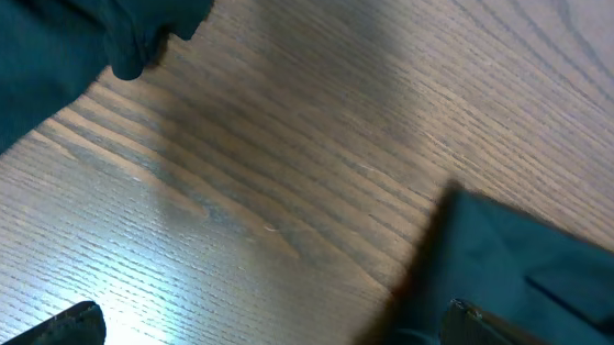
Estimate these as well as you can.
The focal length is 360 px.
(1) How much approach distance remains between the fingertips and the dark cloth at (499, 262)? Reply in plain English.
Solution: Ignoring sideways offset, the dark cloth at (499, 262) is ahead of the fingertips along the gripper's axis by 12.8 centimeters.
(2) How far in front of the end effector tip, along its axis, is the dark garment at (19, 48)? Reply in plain English.
Solution: The along-axis distance from the fingertips to the dark garment at (19, 48) works out to 10.6 centimeters.
(3) What move in the plane perpendicular to the gripper's axis makes the tool tip face the dark garment at (19, 48) head-on? Reply in plain English.
Solution: To center the dark garment at (19, 48) on the tool axis, the gripper moves 11.8 centimeters to the left and 6.0 centimeters up.
(4) If the gripper were to line up with the dark cloth at (499, 262), would it shift left or right? Reply in plain English.
Solution: Measured against the claw, the dark cloth at (499, 262) lies right.
